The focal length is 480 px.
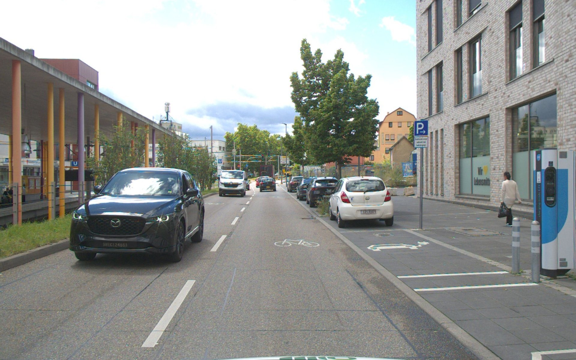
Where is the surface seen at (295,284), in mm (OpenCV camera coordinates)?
(39, 1510, 7132)

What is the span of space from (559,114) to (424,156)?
14943mm

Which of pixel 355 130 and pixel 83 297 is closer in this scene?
pixel 83 297

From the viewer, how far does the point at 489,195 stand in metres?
20.0

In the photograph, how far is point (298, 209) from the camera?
23.2m

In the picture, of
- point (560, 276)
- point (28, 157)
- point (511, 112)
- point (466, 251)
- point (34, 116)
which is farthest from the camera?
point (28, 157)

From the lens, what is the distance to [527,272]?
7.49 meters

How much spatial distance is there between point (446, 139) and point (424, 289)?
1901 cm

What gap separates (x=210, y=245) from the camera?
11091 millimetres

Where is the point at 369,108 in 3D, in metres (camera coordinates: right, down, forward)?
(3.01, -2.58, 19.04)

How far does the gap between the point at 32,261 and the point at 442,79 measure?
22648mm

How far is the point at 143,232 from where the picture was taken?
8326 millimetres

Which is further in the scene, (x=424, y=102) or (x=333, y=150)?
(x=424, y=102)

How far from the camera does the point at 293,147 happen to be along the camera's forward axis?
3871 cm

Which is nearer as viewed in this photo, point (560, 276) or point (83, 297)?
point (83, 297)

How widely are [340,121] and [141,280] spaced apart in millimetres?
13284

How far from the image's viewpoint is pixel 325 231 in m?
14.2

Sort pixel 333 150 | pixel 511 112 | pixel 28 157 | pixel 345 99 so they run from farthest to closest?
pixel 28 157, pixel 345 99, pixel 333 150, pixel 511 112

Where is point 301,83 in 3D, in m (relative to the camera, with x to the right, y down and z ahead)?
(0.37, -3.65, 19.88)

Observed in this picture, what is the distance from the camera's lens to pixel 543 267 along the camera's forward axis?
7.05 m

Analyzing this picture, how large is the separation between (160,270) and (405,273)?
159 inches

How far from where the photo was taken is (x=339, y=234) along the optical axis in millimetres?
13100

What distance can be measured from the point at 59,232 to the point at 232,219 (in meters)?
7.58
